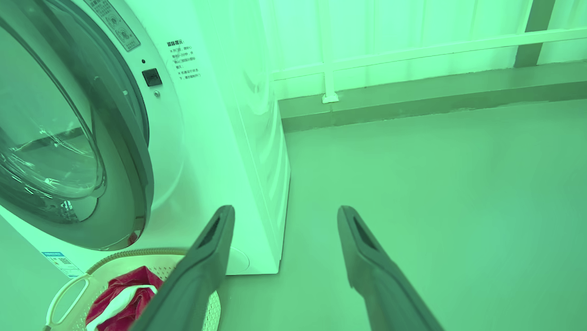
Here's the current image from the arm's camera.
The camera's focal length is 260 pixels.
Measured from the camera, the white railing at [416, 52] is 1.249 metres away.
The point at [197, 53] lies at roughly 0.340 metres from the camera.
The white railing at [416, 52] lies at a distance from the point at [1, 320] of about 1.781 metres.
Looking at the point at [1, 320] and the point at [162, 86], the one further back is the point at [1, 320].
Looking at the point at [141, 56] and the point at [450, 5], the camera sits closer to the point at [141, 56].
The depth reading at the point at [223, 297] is 0.577 metres.
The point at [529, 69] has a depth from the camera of 1.304 metres.
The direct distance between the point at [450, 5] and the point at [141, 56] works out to 1.281 metres.
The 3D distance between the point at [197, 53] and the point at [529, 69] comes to 1.606 metres.
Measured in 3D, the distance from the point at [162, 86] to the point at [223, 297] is 0.471 metres.
